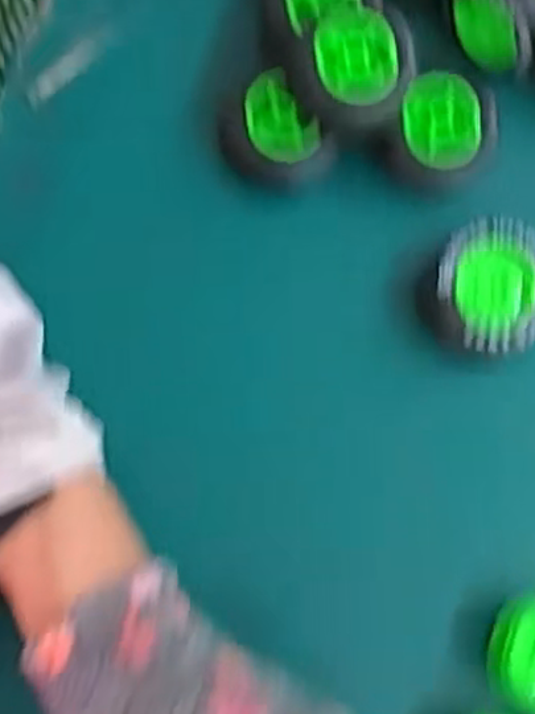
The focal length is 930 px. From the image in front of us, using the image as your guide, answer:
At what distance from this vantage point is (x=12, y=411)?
0.280 metres

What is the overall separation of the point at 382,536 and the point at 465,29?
208mm

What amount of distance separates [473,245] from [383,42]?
83mm

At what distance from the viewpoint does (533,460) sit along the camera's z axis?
0.379m

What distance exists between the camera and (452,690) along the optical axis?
13.72 inches

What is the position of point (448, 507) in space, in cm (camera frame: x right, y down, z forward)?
(7.2, 6.0, 38.1)

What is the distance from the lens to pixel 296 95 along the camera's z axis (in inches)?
14.63

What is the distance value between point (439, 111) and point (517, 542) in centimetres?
17.1

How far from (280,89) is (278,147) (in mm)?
24

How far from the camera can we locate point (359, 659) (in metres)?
0.360

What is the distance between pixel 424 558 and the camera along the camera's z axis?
0.375m

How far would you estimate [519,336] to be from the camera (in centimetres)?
35.5

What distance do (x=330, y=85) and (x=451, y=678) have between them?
224mm

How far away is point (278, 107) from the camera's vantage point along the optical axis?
1.196ft

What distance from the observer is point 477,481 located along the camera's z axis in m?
0.381

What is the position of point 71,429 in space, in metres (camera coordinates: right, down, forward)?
(-0.061, 0.022, 0.290)

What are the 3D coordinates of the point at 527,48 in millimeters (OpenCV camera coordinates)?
(102, -121, 366)
